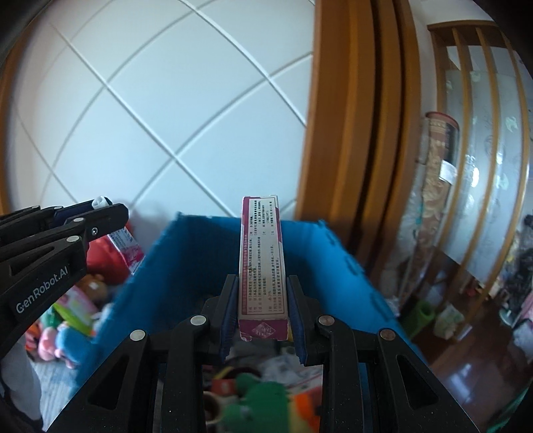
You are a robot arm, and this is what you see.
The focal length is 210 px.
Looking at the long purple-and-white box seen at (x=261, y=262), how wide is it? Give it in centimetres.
2.7 centimeters

